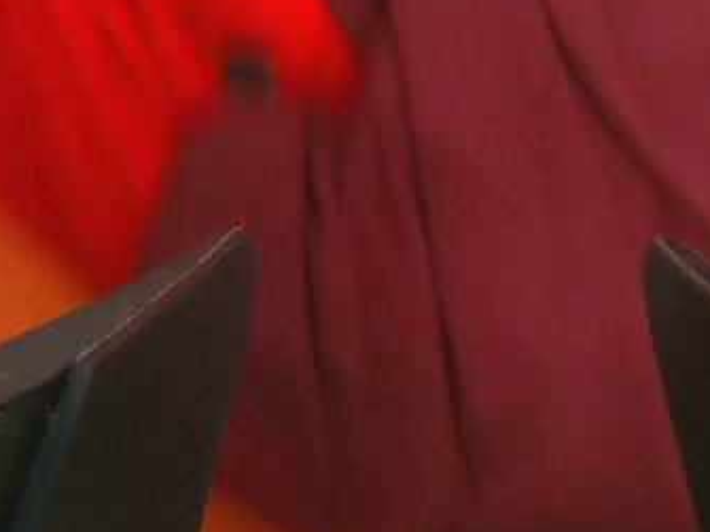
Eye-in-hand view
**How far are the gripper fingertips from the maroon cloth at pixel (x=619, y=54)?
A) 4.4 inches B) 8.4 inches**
A

